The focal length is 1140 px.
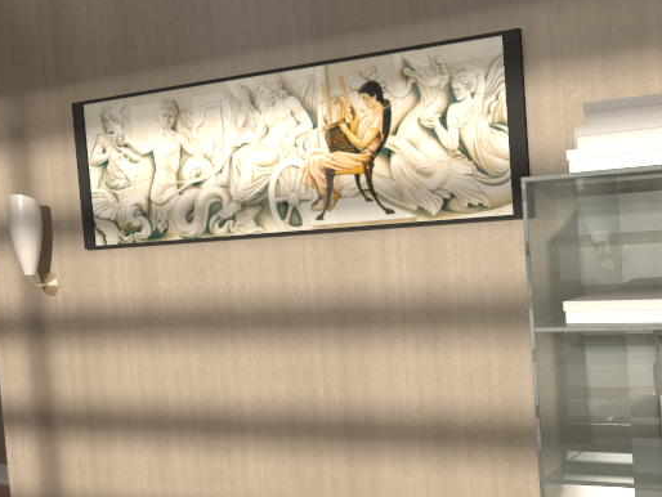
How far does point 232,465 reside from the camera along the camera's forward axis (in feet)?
11.7

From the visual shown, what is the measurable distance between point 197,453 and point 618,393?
58.0 inches

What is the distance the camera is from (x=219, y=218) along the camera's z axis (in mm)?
3519

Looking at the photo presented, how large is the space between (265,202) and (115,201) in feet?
1.90

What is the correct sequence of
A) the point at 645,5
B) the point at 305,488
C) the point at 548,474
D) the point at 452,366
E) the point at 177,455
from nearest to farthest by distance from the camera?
the point at 548,474, the point at 645,5, the point at 452,366, the point at 305,488, the point at 177,455

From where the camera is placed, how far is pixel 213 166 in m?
3.52

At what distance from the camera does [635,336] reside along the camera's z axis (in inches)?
105

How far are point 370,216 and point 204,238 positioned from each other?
0.57 metres

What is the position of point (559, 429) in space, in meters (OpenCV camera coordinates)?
(0.50, 0.40, 2.54)

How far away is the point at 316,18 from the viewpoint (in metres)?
3.33

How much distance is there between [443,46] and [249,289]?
36.8 inches

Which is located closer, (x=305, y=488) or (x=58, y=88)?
(x=305, y=488)

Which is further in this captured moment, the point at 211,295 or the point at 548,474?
the point at 211,295

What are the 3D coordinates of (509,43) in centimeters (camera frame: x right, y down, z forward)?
(46, -53, 305)

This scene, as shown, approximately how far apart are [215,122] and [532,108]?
985mm

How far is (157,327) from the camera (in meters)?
3.68

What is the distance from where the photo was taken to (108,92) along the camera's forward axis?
371 cm

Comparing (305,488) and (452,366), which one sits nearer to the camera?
(452,366)

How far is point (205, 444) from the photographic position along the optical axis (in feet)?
11.9

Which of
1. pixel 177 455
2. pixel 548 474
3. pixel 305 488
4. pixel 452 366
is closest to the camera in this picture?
pixel 548 474

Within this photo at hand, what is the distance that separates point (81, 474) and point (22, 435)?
0.29 meters

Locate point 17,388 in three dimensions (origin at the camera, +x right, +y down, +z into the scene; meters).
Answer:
(-1.12, 0.50, 4.00)

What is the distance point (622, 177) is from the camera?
2.67 m
